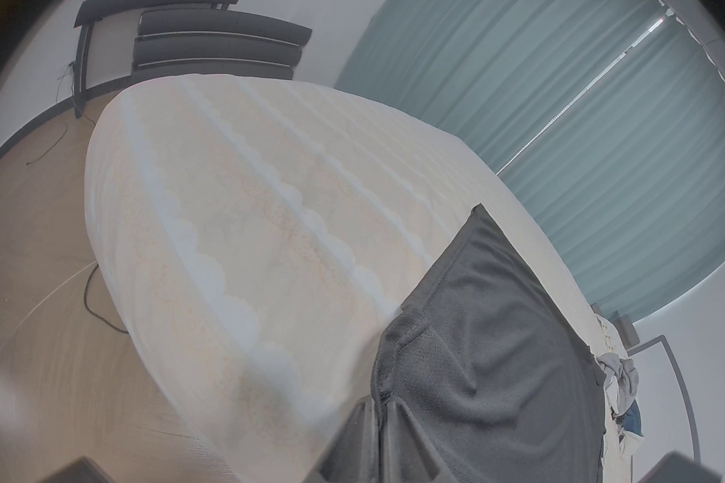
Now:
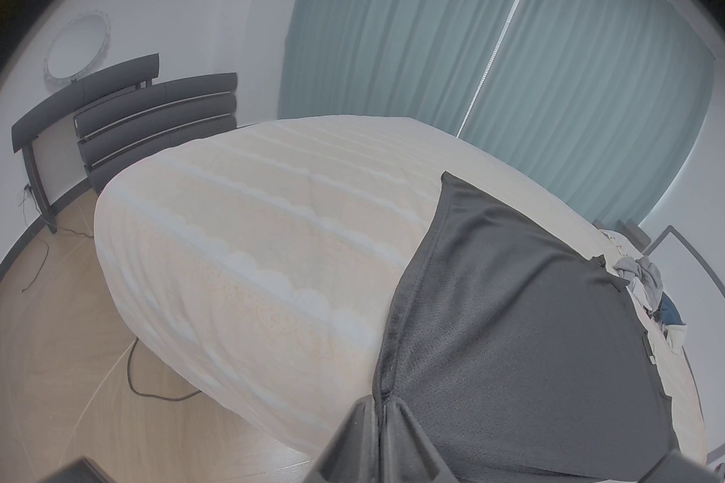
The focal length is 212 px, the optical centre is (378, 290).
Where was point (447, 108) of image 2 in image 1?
[499, 143]
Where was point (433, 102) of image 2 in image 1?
[487, 132]
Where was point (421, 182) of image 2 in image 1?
[443, 208]
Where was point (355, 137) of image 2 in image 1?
[395, 133]
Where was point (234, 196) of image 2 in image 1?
[223, 149]
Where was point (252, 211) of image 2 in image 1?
[231, 173]
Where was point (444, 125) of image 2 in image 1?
[489, 158]
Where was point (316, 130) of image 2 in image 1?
[358, 110]
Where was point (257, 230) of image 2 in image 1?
[223, 200]
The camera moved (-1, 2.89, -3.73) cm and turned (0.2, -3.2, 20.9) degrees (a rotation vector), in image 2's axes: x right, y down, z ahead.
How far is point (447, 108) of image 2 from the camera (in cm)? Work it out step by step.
Match in image 1: (499, 143)
Lens distortion: too large to triangulate
Depth ≈ 117.4 cm
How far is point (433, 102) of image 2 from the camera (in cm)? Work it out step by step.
Match in image 1: (487, 132)
Lens distortion: too large to triangulate
Depth ≈ 117.8 cm
